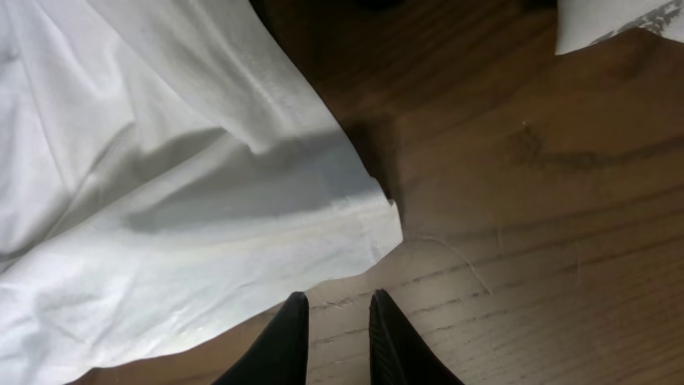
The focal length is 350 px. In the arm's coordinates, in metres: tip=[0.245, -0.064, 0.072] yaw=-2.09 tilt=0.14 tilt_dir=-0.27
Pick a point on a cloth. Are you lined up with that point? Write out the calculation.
Cloth: at (193, 202)
Spot straight below the gripper: (344, 224)
Gap right in the picture ~ -0.066 m
Gap up in the picture ~ 0.012 m
Picture right, in the arm's axes = (cos(yaw), sin(yaw)) = (cos(-2.09), sin(-2.09)) = (-0.496, -0.868)
Picture up, in the arm's axes = (-sin(yaw), cos(yaw)) = (0.868, -0.496)
Move = gap right * picture right + gap up * picture up = -0.066 * (-0.496, -0.868) + 0.012 * (0.868, -0.496) = (0.043, 0.051) m
New position = tip + move = (0.245, -0.064) + (0.043, 0.051) = (0.288, -0.013) m
Length of the move = sqrt(0.043**2 + 0.051**2) = 0.067 m
Lined up (within 0.02 m)? 0.067 >= 0.02, so no
